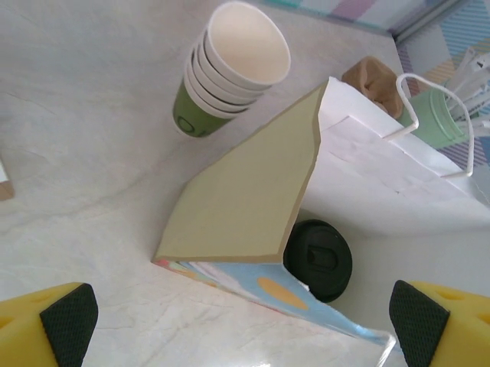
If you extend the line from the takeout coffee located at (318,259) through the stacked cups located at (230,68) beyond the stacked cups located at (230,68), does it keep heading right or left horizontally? left
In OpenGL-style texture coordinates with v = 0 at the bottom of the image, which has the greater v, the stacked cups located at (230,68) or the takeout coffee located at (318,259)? the stacked cups
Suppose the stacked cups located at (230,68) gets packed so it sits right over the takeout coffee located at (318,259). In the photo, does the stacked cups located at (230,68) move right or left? right
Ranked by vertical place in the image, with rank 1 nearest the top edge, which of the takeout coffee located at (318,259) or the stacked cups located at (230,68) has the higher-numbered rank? the takeout coffee
